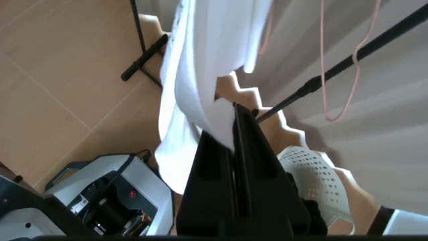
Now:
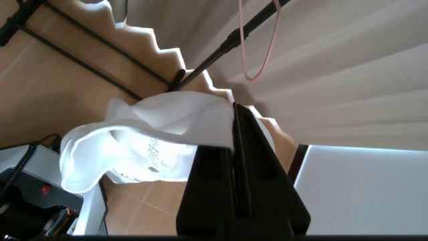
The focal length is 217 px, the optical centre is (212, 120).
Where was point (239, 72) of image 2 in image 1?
[314, 114]
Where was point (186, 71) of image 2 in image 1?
[262, 109]
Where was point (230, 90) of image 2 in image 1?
[303, 132]
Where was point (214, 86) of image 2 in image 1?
[287, 125]
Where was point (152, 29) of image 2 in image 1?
[234, 72]
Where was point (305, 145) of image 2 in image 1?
[390, 209]
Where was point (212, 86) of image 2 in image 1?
[285, 124]
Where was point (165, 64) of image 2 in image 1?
[243, 101]
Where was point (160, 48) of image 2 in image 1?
[240, 87]
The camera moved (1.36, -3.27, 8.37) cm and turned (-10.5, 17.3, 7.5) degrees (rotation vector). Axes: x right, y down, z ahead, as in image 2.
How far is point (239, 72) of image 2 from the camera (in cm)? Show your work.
Match in image 1: (314, 114)
Lens distortion: small
With the camera's turn undone = (314, 114) rotated by (10.5, -17.3, -7.5) degrees = (240, 67)
Shift in y = 67 - 72 = -5 px, too small to triangulate
Estimated depth ≈ 108.9 cm
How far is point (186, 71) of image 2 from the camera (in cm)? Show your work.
Match in image 1: (262, 109)
Lens distortion: small
With the camera's turn undone = (262, 109) rotated by (10.5, -17.3, -7.5) degrees = (192, 67)
Shift in x = 192 - 186 = 6 px, too small to triangulate
Estimated depth ≈ 129.6 cm
